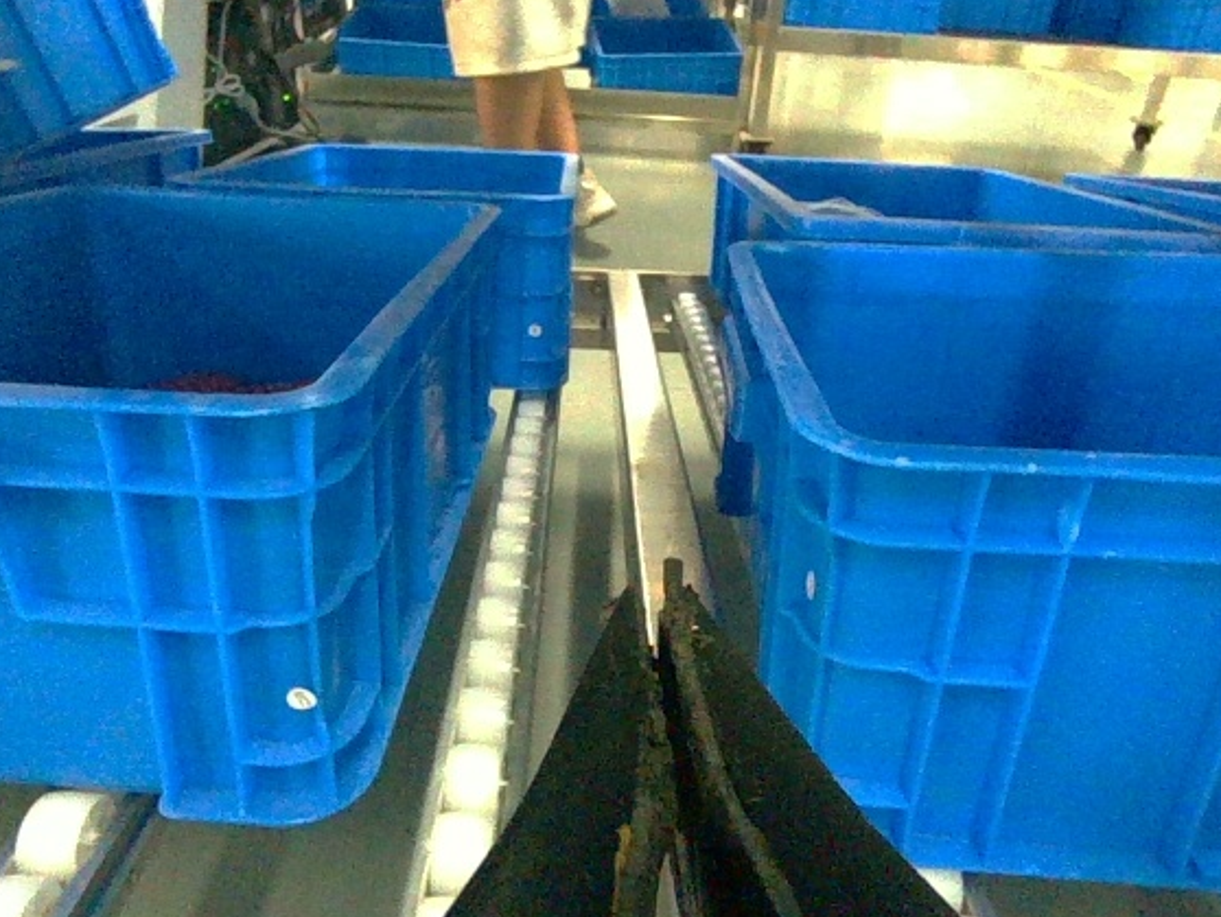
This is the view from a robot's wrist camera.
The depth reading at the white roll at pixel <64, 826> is 31 cm.
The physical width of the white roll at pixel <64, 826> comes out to 3 cm.
